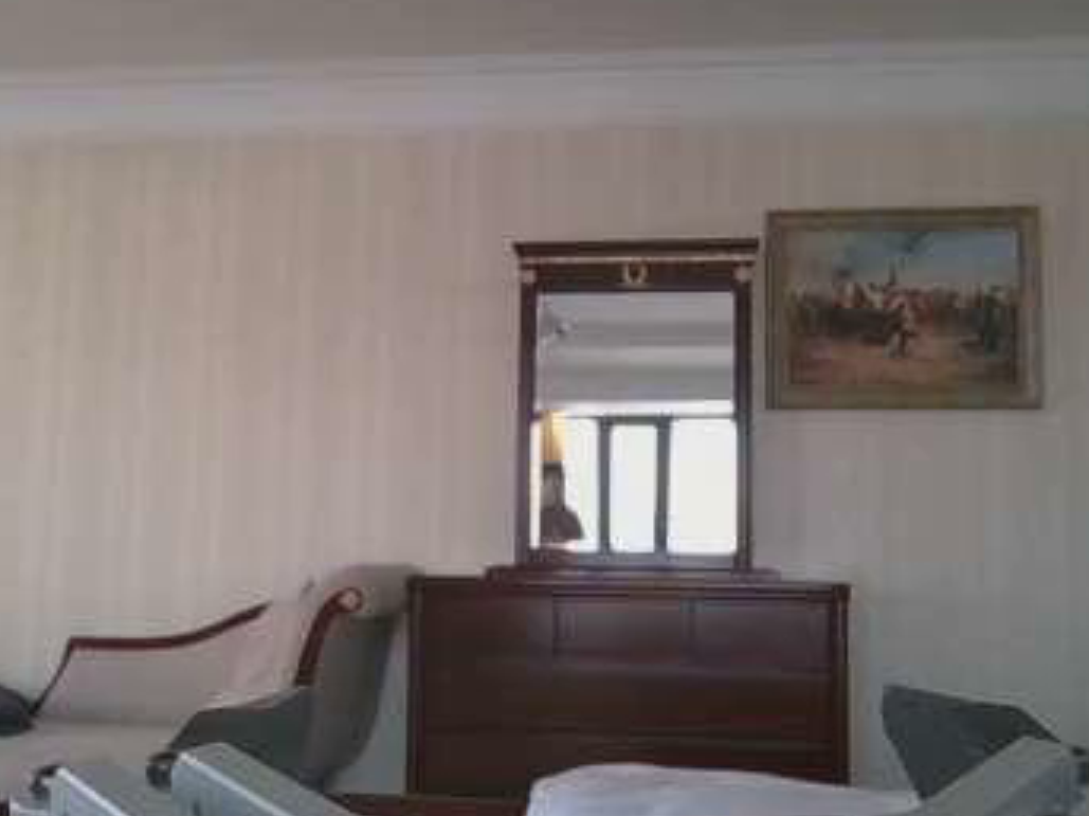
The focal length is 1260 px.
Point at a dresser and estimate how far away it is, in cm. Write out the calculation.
Pixel: (550, 671)
Edges: (411, 682), (846, 682)
Span in pixels = 846 − 411 = 435 px
True span ≈ 111.8 cm
Depth = focal length × true span / span in pixels = 1260 × 111.8 / 435 = 323.8 cm
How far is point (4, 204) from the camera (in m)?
4.04
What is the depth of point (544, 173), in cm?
385.9
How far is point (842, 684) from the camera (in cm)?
316.3
